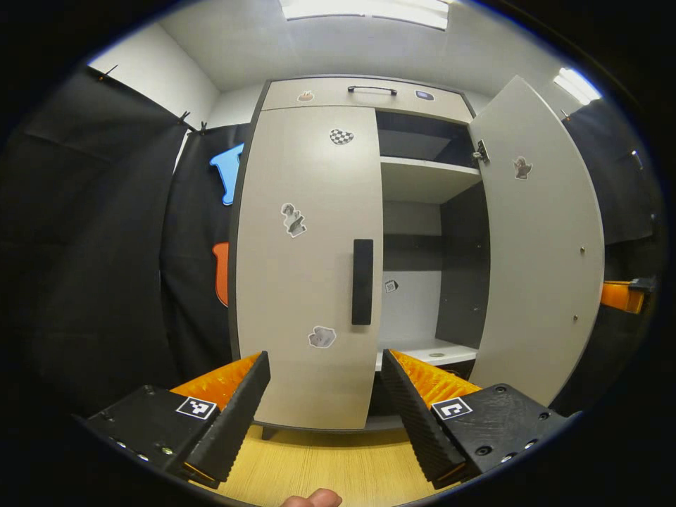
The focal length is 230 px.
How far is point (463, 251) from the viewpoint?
0.514 m

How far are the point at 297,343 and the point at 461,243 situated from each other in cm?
47.5

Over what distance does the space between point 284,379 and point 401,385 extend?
32.6 cm

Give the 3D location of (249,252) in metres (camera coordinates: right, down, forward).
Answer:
(-0.145, -0.002, 0.351)

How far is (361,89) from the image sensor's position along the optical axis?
386 mm

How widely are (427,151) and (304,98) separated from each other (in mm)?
381

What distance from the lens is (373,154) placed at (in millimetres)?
370

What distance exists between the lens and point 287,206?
1.174 ft

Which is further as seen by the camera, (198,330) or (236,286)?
(198,330)

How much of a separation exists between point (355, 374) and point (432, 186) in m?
0.495

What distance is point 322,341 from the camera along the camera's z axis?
346 millimetres

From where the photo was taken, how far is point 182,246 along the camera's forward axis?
77.1 cm

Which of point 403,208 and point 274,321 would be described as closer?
point 274,321

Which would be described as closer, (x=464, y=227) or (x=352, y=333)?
(x=352, y=333)

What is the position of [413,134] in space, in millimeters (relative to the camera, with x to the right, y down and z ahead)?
(194, -343, 478)

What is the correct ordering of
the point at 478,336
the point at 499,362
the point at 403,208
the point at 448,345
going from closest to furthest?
the point at 499,362
the point at 478,336
the point at 448,345
the point at 403,208

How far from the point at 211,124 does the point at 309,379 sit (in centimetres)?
128.8

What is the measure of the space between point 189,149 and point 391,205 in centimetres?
96.4

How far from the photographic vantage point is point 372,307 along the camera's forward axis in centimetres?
34.5

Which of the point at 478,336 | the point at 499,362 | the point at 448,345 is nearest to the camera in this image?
the point at 499,362

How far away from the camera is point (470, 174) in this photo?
388mm

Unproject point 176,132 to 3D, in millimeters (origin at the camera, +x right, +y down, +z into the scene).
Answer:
(-728, -634, 679)

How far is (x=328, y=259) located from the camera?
35.5 centimetres
